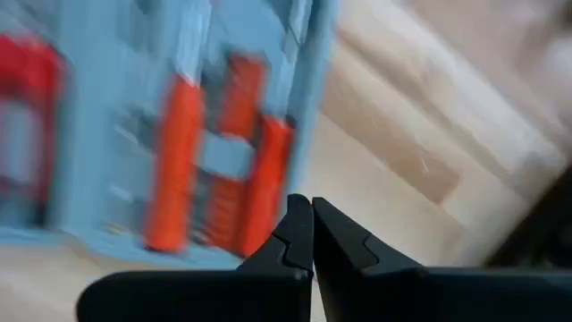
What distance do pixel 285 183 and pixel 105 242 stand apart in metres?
0.121

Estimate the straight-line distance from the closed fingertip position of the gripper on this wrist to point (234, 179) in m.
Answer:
0.087

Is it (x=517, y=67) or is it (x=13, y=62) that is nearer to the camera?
(x=13, y=62)

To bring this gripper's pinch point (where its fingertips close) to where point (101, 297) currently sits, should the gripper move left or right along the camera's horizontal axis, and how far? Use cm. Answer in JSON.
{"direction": "left", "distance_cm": 3.2}

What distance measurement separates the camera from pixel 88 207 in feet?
0.586

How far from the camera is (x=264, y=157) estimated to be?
0.615 ft

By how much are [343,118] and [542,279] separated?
168 mm

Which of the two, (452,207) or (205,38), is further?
(452,207)

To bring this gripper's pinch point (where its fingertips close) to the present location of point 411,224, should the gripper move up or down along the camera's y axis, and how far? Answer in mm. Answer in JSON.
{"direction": "down", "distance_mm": 28}

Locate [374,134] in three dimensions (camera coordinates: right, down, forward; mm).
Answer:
(62, -19, 201)

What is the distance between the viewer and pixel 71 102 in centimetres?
16.6

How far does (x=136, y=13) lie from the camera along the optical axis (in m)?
0.167

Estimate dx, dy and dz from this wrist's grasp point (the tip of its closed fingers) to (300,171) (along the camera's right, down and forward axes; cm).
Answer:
(0.0, -1.2, 9.1)

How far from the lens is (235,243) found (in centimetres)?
18.8

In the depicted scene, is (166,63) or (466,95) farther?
(466,95)

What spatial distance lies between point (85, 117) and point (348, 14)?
172 mm

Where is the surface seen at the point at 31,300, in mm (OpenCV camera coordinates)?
(-175, 96, 199)

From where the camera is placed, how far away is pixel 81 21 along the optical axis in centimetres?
15.9

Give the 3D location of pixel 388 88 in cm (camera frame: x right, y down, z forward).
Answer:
(7.0, -5.0, 19.6)

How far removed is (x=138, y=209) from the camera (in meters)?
0.180

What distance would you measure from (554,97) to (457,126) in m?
0.076

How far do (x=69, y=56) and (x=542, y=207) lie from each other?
0.341m

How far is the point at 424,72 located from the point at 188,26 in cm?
15.5

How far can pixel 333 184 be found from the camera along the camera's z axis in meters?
0.205

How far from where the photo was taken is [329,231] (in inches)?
3.04
